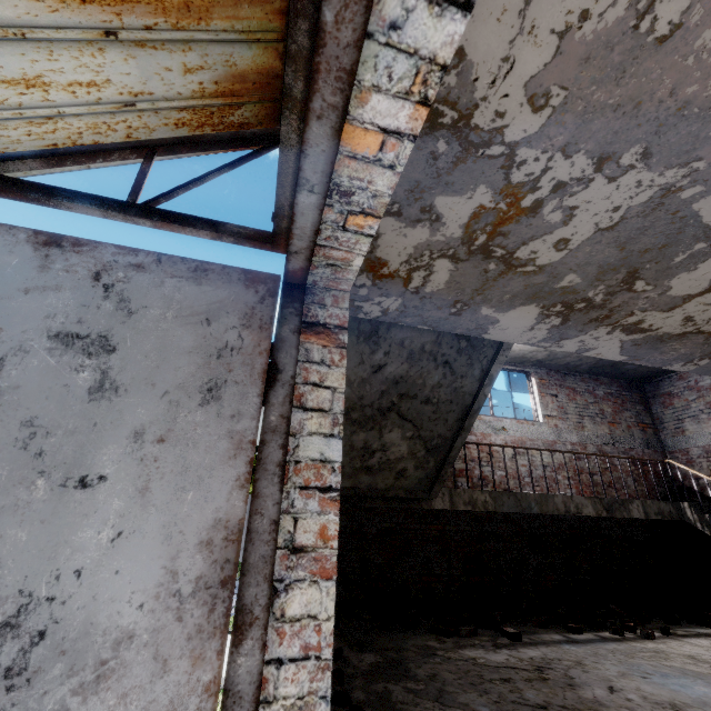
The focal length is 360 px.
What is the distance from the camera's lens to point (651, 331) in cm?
381

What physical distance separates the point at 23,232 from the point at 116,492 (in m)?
0.99

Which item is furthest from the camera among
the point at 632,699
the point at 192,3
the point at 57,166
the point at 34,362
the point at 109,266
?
the point at 632,699

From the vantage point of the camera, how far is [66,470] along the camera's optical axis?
1.02 metres

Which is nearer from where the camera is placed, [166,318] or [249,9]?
[166,318]

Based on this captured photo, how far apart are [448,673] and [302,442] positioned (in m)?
3.51

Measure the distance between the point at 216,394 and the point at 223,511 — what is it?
14.6 inches

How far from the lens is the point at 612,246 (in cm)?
268

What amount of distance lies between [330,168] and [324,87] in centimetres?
21

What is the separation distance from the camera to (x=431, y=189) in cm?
228

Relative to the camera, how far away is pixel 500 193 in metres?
2.29

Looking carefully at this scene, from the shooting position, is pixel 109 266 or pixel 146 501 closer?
pixel 146 501

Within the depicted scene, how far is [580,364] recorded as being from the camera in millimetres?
9156

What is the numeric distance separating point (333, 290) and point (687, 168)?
7.42 feet

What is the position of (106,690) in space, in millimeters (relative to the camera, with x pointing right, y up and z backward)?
(-605, -813, -863)

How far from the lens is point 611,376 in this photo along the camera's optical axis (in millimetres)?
9750

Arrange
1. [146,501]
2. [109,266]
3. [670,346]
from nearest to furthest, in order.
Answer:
[146,501] < [109,266] < [670,346]

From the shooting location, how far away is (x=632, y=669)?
359 centimetres

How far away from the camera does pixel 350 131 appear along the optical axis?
95 centimetres

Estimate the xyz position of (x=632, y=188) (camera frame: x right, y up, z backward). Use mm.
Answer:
(1736, 1047, -2227)

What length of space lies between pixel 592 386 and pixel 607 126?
946 cm

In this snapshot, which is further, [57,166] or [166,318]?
[57,166]

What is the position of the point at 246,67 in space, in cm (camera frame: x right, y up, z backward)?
(-55, 145, -178)
